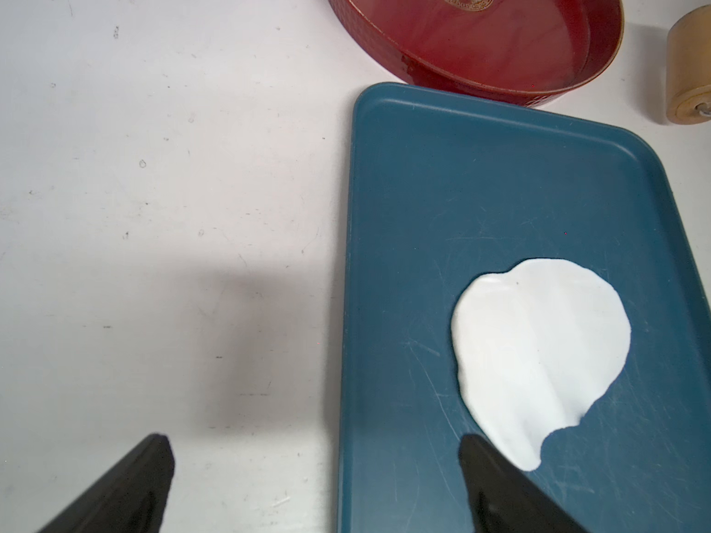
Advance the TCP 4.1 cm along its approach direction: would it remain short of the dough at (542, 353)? yes
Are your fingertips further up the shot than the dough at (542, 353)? no
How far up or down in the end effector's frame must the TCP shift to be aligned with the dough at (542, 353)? 0.045 m down
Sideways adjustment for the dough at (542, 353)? 0.142 m to the right
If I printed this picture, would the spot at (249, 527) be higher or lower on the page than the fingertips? lower
